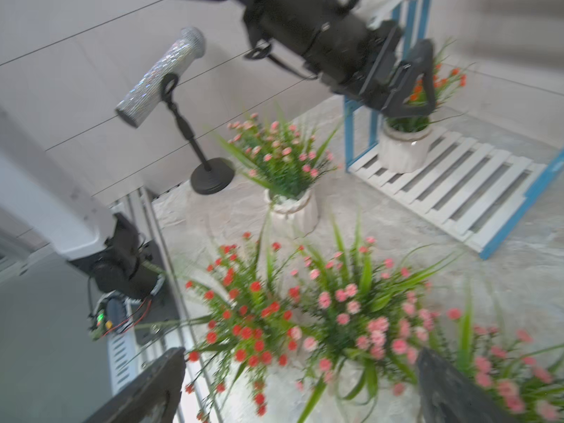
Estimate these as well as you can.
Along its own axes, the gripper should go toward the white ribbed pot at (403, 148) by 187 mm to the right and 7 mm up.
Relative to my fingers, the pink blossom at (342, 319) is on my right.
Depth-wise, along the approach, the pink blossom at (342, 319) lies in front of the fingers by 93 mm.
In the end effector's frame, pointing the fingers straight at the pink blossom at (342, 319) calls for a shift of 36 mm to the right and 81 mm down.
